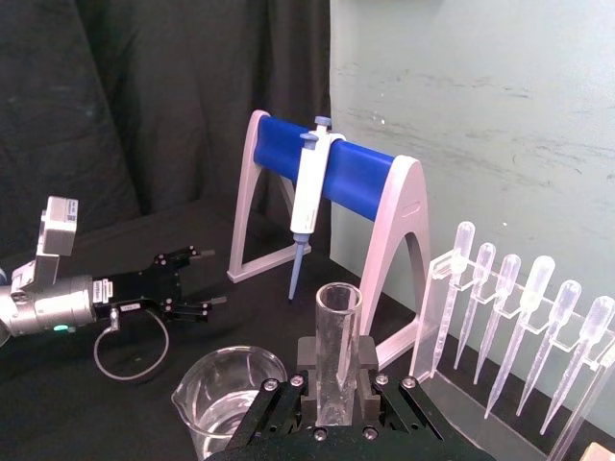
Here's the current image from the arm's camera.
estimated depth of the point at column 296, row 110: 35.7 in.
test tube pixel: column 339, row 336
